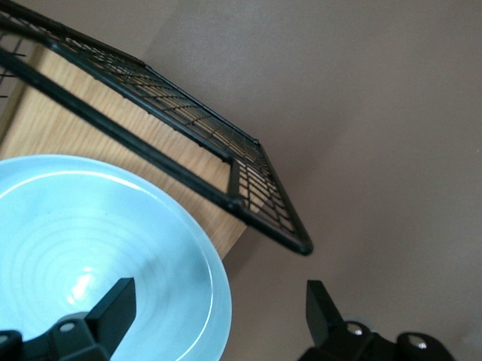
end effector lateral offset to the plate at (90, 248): Left 8.2 centimeters
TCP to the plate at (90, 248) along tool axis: 1.6 centimeters
